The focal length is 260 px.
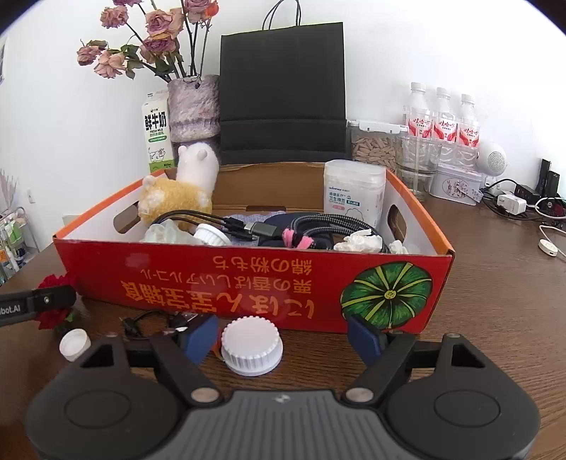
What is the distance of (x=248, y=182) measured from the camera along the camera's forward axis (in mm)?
359

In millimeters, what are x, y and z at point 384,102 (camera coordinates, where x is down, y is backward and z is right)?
(-335, -474, 221)

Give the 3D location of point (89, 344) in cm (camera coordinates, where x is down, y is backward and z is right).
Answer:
(7.1, -15.9, -15.6)

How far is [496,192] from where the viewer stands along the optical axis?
17.98 inches

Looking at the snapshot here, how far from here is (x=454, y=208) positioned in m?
0.390

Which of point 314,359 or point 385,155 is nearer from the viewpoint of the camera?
point 314,359

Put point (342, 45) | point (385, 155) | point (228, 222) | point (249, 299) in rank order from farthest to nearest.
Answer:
point (385, 155), point (342, 45), point (228, 222), point (249, 299)

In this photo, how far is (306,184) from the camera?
0.346 metres

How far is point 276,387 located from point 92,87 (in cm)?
100.9

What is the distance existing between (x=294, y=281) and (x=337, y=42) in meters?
0.443

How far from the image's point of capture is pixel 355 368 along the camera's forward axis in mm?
154

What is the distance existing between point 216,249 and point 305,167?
0.746ft

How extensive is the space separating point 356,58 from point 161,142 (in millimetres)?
491

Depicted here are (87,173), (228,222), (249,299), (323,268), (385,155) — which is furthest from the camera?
(87,173)

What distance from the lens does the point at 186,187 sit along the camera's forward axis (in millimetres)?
275

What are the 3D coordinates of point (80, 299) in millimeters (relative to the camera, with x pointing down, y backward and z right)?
(45, -211, -212)

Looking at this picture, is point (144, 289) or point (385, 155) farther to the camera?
point (385, 155)

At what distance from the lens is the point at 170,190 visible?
25.2cm

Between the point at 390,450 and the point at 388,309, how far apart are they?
131 millimetres

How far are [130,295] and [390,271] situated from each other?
196mm

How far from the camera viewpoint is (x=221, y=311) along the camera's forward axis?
181mm

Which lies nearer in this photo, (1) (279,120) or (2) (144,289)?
(2) (144,289)

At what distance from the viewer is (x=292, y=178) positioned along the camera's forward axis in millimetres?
346
